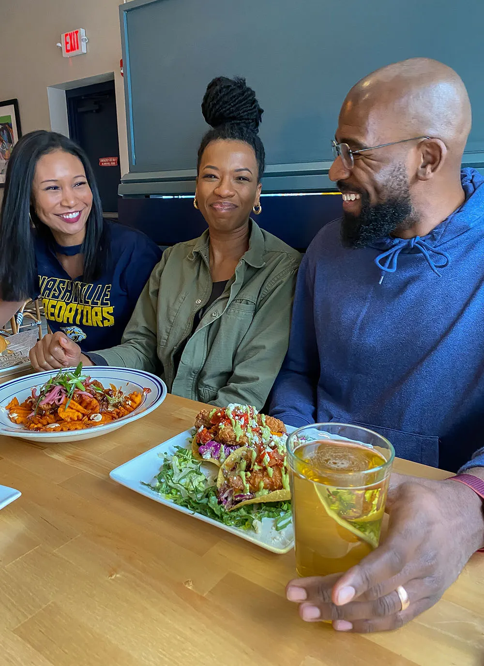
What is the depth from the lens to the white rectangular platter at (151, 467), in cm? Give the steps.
Edge pixels: (117, 467), (291, 549)
Real size across the line of sight ≈ 31.1 cm
Apparent size = √((291 − 117)² + (549 − 467)²) = 192 px
Focal length ≈ 470 px
Distance from the camera = focal length × real size / apparent size = 470 × 31.1 / 192 = 76.1 cm
